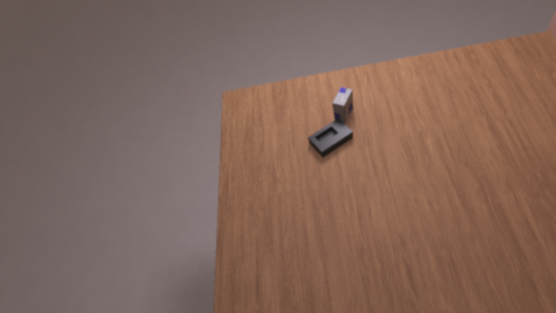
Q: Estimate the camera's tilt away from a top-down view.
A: approximately 37 deg
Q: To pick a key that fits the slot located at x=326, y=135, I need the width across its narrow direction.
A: approximately 3 centimeters
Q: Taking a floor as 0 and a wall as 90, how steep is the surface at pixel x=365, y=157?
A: approximately 0 deg
